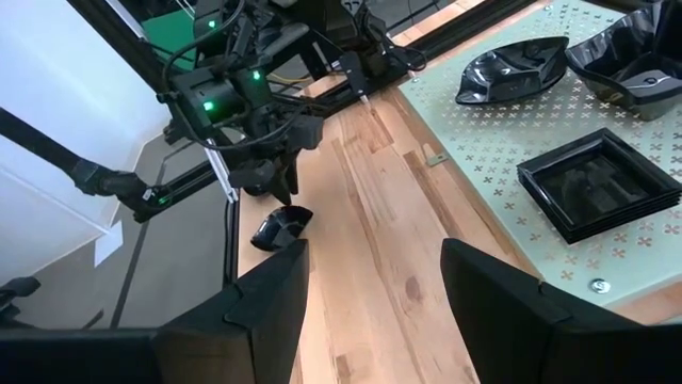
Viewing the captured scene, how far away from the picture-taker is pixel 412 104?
391 millimetres

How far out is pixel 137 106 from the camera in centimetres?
335.7

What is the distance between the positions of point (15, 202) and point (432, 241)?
11.306 ft

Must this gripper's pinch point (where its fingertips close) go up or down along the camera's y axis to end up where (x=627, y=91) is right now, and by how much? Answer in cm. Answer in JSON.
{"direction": "up", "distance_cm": 8.8}

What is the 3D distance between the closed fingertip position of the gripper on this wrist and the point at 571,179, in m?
0.182

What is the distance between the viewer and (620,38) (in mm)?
271

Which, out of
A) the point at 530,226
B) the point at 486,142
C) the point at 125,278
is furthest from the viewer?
the point at 125,278

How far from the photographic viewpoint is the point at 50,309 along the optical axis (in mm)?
2519

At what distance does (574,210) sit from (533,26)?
0.274 meters

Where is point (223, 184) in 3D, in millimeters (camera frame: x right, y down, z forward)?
(-249, -17, 692)

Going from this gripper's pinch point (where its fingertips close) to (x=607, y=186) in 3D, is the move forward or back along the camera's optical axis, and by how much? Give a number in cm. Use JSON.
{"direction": "forward", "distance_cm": 10.3}

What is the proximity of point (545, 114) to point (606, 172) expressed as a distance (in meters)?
0.098

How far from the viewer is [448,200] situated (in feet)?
1.505

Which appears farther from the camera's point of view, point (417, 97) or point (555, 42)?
point (417, 97)

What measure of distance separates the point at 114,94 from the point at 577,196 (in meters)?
3.908

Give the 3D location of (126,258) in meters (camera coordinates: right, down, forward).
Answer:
(-1.624, 0.486, 2.515)

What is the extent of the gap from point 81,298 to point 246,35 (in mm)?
2855

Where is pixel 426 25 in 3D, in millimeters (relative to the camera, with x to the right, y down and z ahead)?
(181, -383, 788)

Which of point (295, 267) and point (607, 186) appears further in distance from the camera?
point (607, 186)

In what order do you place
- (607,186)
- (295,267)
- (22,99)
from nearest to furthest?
(295,267), (607,186), (22,99)

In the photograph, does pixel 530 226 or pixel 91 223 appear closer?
pixel 530 226

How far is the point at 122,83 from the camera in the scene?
3.198 meters

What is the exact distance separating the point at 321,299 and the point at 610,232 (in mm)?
325

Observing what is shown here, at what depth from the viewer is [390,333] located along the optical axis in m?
0.378

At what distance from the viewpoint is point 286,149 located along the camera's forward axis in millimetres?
503

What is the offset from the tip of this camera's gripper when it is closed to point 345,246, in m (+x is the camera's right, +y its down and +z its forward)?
(-0.013, 0.058, 0.375)

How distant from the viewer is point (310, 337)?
1.369 feet
